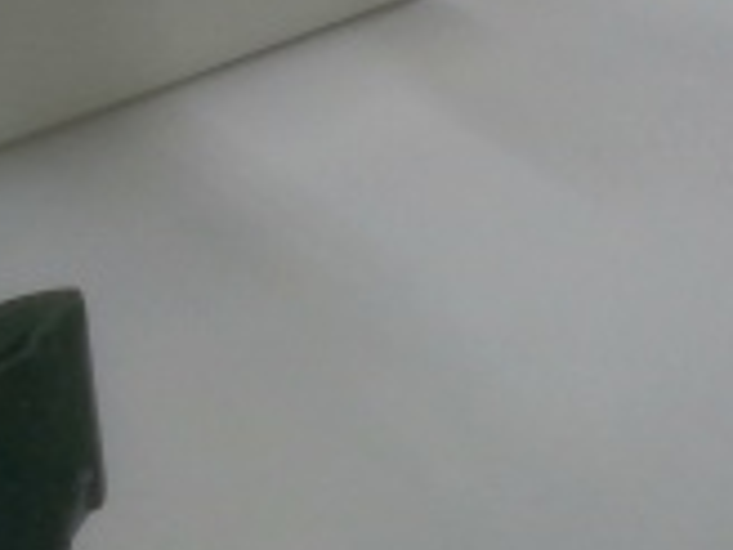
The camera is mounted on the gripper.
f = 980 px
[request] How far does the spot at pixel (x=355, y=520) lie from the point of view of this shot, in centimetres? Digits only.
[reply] 23.4
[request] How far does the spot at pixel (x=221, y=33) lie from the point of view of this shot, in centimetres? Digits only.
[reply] 40.5
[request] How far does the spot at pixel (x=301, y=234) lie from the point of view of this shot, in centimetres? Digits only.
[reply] 32.4
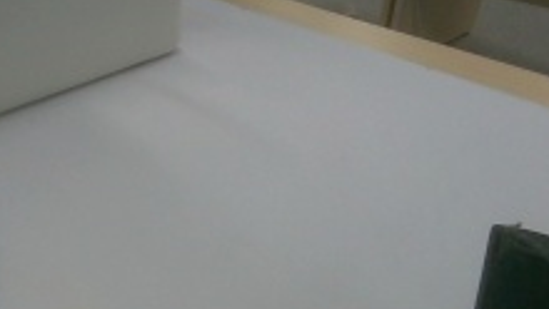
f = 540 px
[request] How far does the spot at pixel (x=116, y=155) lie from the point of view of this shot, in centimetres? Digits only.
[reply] 33.2
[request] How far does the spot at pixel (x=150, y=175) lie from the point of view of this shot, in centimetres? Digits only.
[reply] 31.8
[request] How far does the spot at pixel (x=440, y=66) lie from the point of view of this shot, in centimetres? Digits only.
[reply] 50.3
